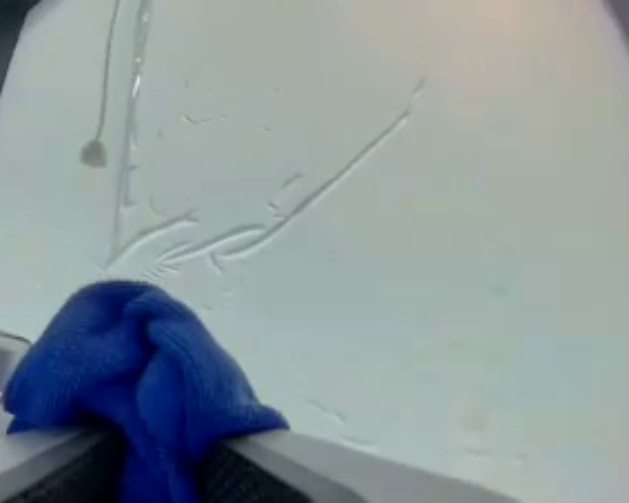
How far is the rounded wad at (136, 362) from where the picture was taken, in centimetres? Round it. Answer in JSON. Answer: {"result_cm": 8}
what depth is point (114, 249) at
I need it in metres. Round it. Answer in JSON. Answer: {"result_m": 0.25}
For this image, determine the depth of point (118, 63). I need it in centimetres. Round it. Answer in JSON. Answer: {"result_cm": 30}
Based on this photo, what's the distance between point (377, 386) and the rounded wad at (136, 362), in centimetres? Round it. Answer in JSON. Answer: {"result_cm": 14}
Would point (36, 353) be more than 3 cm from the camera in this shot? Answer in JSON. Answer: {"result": true}
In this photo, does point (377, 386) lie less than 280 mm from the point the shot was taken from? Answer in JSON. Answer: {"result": true}
